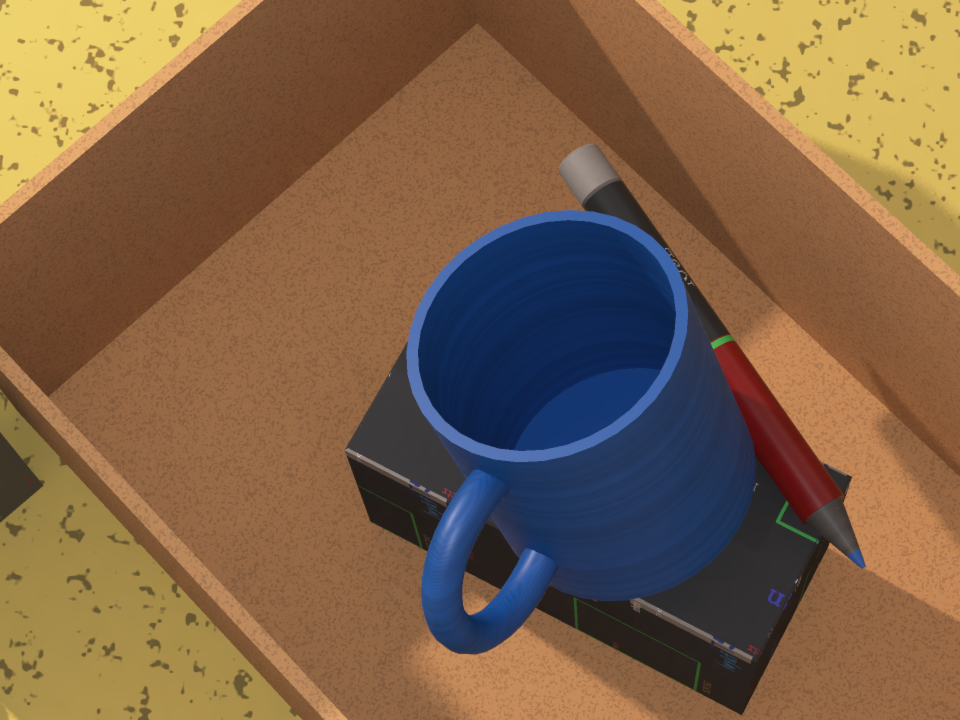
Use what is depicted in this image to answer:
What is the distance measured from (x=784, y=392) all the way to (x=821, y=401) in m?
0.012

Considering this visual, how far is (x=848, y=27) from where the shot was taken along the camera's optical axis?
795 millimetres

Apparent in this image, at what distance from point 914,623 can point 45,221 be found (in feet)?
0.926

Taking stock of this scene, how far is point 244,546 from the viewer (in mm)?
746

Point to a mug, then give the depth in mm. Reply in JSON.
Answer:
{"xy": [557, 376], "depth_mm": 662}

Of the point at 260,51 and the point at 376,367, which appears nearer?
the point at 260,51

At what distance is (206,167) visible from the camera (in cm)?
72.7

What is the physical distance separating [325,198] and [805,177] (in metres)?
0.183

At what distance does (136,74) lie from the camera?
0.803 m

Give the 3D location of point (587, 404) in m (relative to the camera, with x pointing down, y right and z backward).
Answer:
(0.012, 0.029, -0.664)

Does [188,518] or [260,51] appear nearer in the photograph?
[260,51]

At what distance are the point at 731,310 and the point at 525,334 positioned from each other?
0.138m

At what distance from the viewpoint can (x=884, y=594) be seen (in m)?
0.731

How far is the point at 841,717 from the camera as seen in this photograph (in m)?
0.720

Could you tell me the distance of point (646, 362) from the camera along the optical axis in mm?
661

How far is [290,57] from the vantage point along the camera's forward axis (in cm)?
71.4

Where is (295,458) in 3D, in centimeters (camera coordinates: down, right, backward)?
(3.1, -5.7, -75.4)

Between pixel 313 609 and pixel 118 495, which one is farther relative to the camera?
pixel 313 609
